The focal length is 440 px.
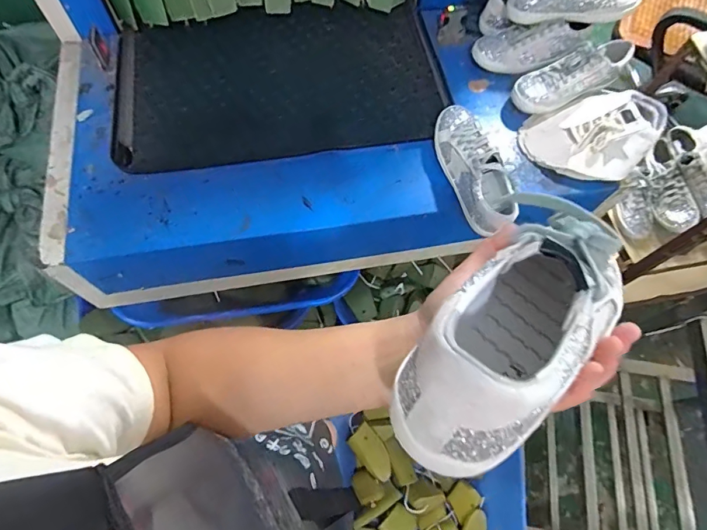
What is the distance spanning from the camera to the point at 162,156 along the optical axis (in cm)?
80.5

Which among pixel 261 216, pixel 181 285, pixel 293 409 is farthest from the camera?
pixel 181 285

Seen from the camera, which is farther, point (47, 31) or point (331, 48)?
point (47, 31)

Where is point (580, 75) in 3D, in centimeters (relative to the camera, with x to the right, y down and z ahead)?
(41.4, -34.7, 80.6)

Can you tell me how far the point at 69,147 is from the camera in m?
0.789

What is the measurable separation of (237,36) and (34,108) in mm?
654

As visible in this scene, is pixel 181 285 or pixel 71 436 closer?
pixel 71 436

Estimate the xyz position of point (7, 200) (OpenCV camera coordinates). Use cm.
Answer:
(-93.9, -17.5, 119.8)

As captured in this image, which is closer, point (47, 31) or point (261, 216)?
point (261, 216)

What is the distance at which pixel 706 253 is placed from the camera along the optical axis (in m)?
1.076

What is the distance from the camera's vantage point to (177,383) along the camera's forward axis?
1.055ft

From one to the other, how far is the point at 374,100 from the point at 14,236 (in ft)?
3.301

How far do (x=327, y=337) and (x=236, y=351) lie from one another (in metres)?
0.069

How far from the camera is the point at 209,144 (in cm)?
82.3

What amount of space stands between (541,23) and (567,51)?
0.073m

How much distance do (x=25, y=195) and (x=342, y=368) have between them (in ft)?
4.207

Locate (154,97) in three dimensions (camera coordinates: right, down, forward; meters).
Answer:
(-0.384, -0.322, 0.851)

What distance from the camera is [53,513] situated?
0.588 feet

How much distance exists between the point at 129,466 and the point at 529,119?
2.787ft

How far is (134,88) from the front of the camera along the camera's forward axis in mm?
856

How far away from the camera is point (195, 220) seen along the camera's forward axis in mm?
734

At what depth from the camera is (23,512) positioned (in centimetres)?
17.2

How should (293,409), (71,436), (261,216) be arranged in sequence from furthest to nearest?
1. (261,216)
2. (293,409)
3. (71,436)
